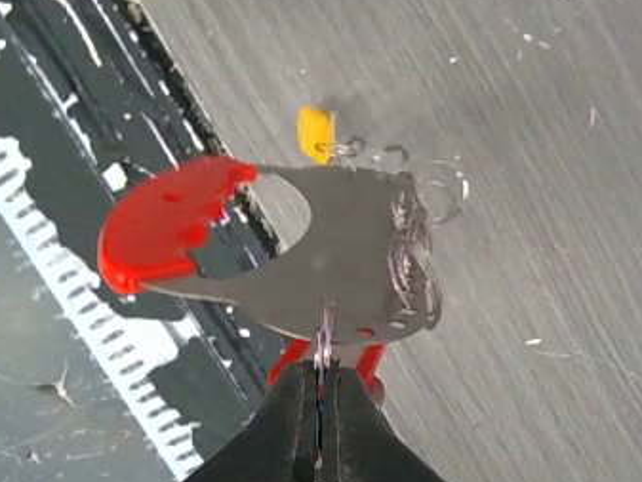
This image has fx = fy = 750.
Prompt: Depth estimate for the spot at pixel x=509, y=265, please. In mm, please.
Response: 404

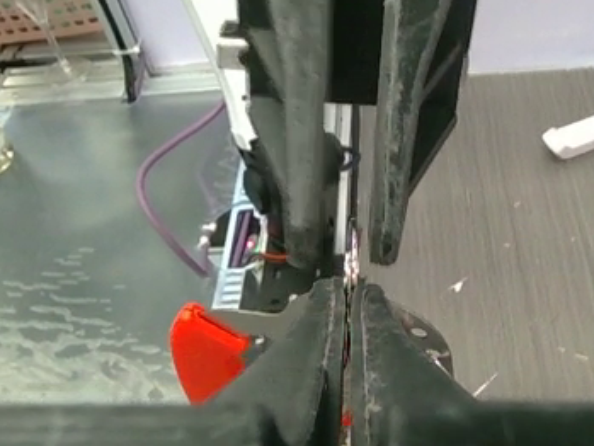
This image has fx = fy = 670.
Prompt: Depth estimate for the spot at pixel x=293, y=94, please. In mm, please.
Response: 152

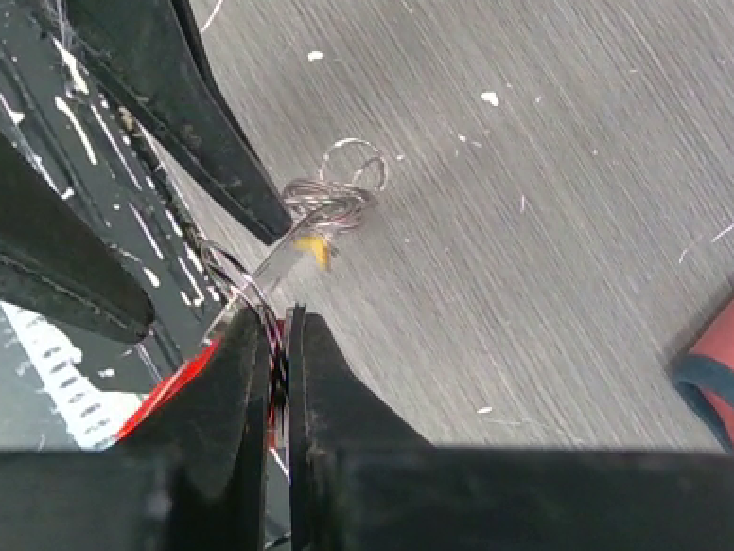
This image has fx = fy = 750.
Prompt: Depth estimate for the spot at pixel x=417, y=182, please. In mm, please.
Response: 445

